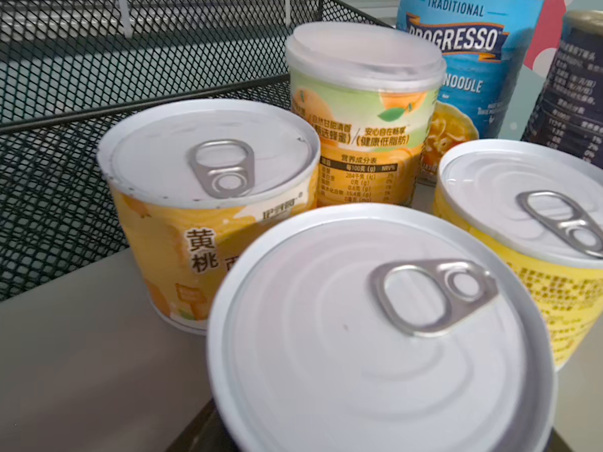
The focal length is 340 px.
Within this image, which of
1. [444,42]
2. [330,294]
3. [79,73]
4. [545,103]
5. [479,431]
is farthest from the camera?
[79,73]

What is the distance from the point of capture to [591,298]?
92 mm

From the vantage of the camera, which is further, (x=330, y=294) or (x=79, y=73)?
(x=79, y=73)

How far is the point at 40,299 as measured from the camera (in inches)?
6.42

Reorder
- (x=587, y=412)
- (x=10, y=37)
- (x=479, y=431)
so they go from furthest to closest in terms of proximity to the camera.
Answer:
(x=10, y=37) → (x=587, y=412) → (x=479, y=431)

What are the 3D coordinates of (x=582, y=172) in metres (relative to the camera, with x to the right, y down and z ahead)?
(0.115, -0.021, 0.119)

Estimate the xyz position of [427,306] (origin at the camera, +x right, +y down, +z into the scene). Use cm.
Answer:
(2.9, 1.7, 7.4)

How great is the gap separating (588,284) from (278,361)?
0.093m

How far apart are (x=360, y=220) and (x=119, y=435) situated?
0.323 ft

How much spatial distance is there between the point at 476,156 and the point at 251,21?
272mm

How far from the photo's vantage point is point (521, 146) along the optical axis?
0.135 metres

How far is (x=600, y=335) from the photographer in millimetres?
133

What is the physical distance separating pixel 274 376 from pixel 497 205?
88 millimetres

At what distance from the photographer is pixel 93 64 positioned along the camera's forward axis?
296 millimetres

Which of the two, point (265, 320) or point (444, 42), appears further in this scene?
point (444, 42)

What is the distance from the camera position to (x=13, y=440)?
0.401 ft

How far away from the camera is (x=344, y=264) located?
0.278 ft

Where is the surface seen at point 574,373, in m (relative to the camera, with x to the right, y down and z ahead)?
(0.112, 0.057, 0.121)

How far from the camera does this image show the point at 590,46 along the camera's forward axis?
0.397ft

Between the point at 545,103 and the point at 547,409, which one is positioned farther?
the point at 545,103

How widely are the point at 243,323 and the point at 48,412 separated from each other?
9.3cm

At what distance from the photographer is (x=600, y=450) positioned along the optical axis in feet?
0.333
